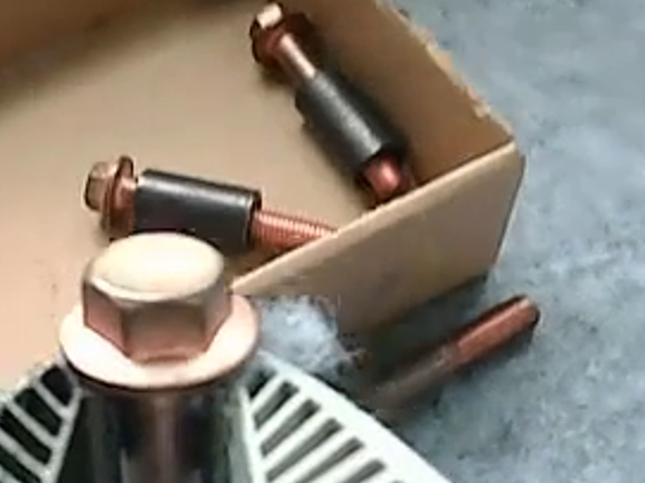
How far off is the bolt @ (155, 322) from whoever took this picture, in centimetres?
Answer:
11.5 cm
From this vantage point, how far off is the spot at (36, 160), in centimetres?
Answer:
32.4 cm
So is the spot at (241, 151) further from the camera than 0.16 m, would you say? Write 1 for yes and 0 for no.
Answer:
1
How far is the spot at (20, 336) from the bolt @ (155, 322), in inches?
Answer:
7.4 in
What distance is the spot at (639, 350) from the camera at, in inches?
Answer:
11.5 in
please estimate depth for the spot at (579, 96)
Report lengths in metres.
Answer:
0.337 m
